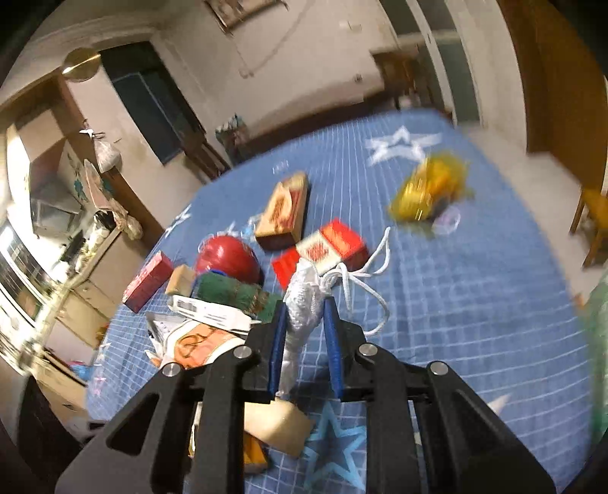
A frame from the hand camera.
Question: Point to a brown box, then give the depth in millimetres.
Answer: 283,211, 286 millimeters

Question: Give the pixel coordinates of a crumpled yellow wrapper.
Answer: 429,190

